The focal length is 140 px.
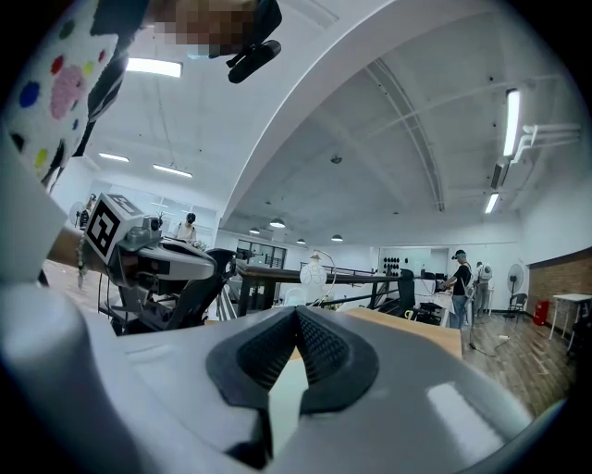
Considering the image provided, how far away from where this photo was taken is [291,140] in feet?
8.533

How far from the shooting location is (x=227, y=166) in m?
3.644

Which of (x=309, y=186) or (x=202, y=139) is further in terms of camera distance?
(x=309, y=186)

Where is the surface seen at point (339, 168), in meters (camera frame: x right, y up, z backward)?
(1.094, 1.726, -3.276)

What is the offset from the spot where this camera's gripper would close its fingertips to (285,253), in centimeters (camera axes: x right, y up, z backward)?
(-44.3, -64.4, -570.4)

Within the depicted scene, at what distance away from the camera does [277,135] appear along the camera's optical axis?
1.090m

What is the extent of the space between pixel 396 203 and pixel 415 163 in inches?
78.13

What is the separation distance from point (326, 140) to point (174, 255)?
3178 mm

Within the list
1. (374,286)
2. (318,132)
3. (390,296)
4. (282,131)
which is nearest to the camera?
(282,131)

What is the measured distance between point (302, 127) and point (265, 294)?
2854mm

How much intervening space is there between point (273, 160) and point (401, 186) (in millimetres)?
3653

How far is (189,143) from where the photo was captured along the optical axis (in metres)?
2.666

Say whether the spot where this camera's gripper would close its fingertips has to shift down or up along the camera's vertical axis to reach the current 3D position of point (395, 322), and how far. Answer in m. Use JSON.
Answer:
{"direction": "down", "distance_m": 0.527}

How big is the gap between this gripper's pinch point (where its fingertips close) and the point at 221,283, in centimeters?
95.4

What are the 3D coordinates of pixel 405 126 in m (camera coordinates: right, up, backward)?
(1.821, 1.835, -1.596)

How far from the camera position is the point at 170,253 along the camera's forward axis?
0.511 feet

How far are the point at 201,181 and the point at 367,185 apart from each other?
215.79 inches

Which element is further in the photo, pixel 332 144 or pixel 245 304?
pixel 332 144

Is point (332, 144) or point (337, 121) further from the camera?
point (332, 144)

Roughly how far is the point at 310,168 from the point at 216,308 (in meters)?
3.639

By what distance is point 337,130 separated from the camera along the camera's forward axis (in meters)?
2.234

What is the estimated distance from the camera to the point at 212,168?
3719mm

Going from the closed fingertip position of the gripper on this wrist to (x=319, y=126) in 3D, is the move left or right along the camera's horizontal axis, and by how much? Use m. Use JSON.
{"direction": "right", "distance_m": 0.446}

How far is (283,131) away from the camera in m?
1.042

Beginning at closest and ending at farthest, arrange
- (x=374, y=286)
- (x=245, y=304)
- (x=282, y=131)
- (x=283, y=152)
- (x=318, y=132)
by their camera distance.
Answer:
(x=245, y=304), (x=282, y=131), (x=374, y=286), (x=318, y=132), (x=283, y=152)

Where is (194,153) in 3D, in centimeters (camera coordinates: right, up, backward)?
(-283.2, 233.2, -305.4)

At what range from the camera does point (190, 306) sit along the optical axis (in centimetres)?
58.5
